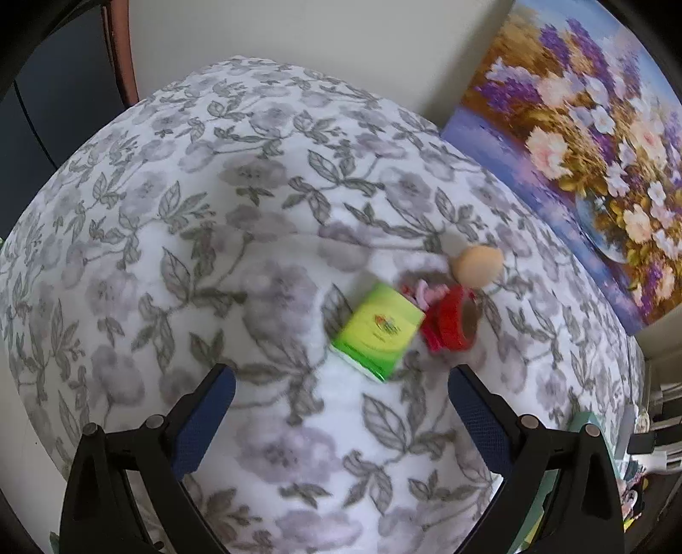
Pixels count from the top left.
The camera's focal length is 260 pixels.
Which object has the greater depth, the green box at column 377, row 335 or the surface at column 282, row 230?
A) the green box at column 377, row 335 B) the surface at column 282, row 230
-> B
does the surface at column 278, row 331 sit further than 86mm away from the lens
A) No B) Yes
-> B
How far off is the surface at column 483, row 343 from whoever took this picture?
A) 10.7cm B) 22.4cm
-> B
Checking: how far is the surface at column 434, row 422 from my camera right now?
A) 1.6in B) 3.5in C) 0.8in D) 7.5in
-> D
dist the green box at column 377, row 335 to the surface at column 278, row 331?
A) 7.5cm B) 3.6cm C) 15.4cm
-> A
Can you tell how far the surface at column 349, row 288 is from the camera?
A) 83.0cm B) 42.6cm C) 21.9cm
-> C
